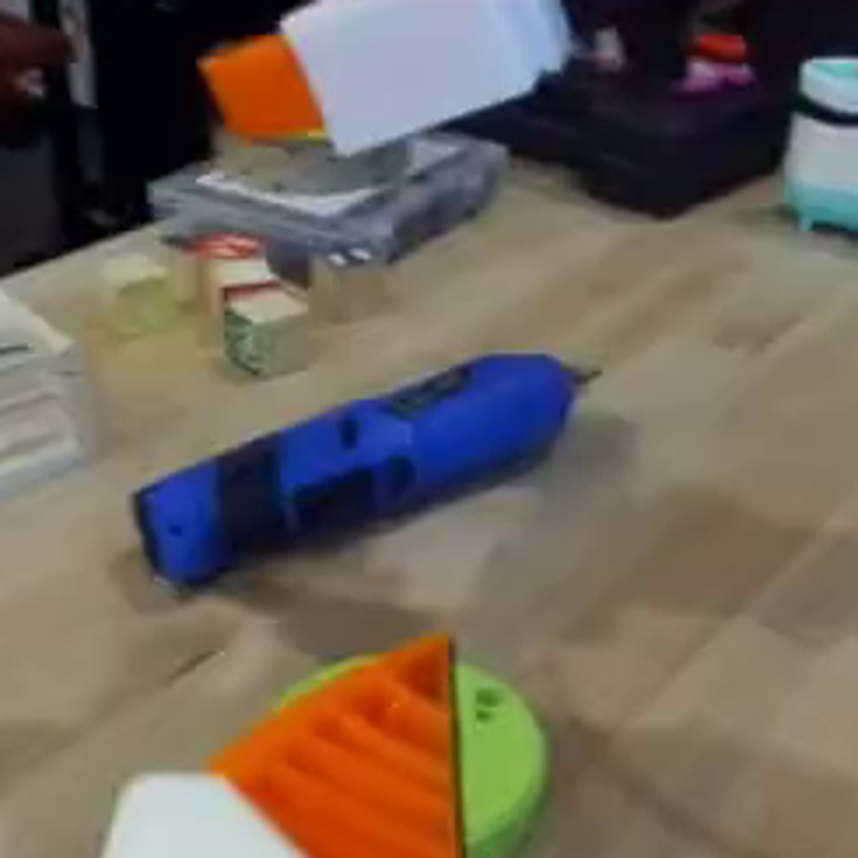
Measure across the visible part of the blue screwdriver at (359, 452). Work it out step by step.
True size ≈ 4.7 cm
Edges: (343, 407), (383, 519)
Size in the image = sqrt((383 - 343)^2 + (519 - 407)^2) = 119 px
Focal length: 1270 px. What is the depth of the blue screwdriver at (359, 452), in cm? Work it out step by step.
Distance = focal length * true size / size in the image = 1270 * 4.7 / 119 = 50.2 cm
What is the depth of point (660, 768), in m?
0.414
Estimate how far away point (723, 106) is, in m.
0.805
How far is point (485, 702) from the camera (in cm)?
40.8
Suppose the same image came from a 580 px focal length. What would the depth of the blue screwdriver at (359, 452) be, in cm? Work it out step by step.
Distance = focal length * true size / size in the image = 580 * 4.7 / 119 = 22.9 cm
